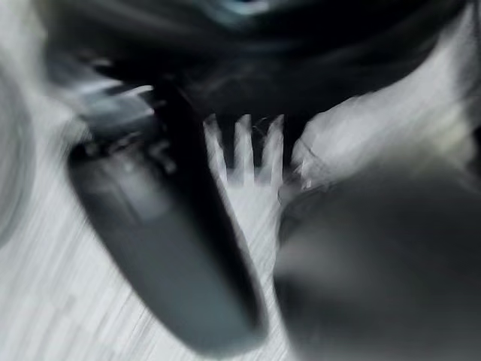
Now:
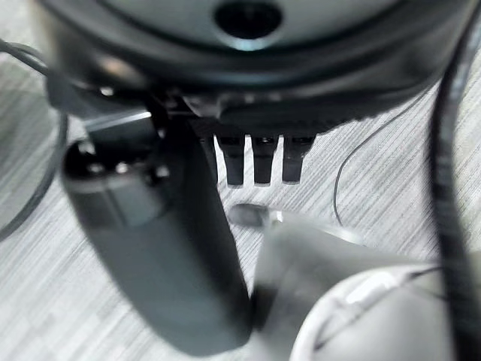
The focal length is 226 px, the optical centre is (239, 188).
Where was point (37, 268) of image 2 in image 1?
[46, 258]
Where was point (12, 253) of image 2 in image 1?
[19, 250]
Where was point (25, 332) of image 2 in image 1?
[53, 315]
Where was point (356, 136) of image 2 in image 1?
hidden
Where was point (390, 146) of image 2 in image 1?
hidden
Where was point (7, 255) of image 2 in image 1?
[15, 252]
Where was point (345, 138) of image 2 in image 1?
hidden
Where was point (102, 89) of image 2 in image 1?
moved
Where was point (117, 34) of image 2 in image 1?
moved
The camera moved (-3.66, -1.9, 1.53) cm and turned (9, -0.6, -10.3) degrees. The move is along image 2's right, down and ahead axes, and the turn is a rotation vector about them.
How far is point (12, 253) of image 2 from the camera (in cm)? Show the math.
Same point in image 1: (19, 250)
Lens distortion: small
Without the rotation = (19, 250) rotated by (-9, 0.6, 10.3) degrees = (3, 246)
Disparity in x = 3 − 12 = -9 px, too small to triangulate
Depth by eye ≈ 62.5 cm
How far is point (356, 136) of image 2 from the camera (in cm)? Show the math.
Same point in image 1: hidden, so can't triangulate
Depth by eye ≈ 60.1 cm
